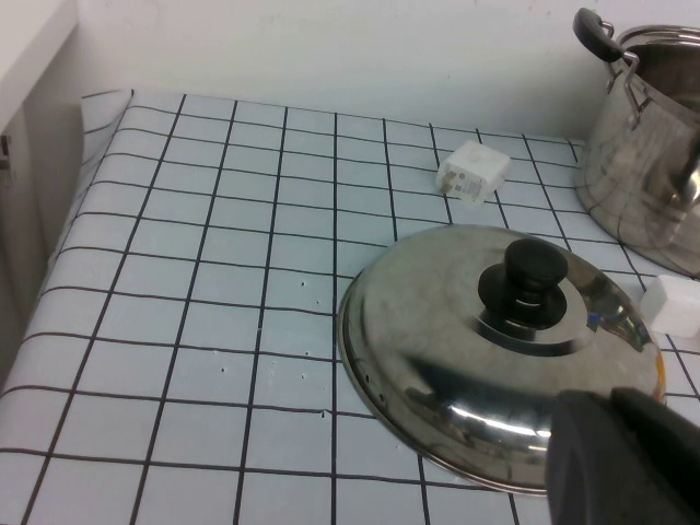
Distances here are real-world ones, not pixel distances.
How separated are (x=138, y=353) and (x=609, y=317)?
29.3cm

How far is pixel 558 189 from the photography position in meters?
0.624

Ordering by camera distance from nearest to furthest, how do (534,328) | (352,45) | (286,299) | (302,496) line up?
(302,496)
(534,328)
(286,299)
(352,45)

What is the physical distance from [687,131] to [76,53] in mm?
530

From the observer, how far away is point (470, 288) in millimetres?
426

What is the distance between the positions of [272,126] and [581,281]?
32.4 centimetres

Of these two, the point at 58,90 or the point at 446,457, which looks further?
the point at 58,90

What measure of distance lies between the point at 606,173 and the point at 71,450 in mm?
463

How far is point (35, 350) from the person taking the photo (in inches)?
15.09

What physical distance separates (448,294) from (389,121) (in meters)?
0.303

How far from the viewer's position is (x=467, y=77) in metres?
0.659

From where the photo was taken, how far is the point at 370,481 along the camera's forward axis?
34.7cm

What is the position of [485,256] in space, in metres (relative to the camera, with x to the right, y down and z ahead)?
(0.096, -0.011, 0.457)

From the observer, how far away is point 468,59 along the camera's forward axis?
2.123 feet

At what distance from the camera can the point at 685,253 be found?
52.5 cm

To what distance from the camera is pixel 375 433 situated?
14.60 inches

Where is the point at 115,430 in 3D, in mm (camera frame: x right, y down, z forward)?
(-120, 83, 348)

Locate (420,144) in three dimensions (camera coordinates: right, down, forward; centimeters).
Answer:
(7.3, -12.5, 64.9)

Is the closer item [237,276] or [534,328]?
[534,328]

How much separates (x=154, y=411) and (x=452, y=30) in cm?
45.2

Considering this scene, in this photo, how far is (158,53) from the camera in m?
0.627

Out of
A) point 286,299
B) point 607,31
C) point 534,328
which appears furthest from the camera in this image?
point 607,31

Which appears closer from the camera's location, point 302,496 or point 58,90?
point 302,496
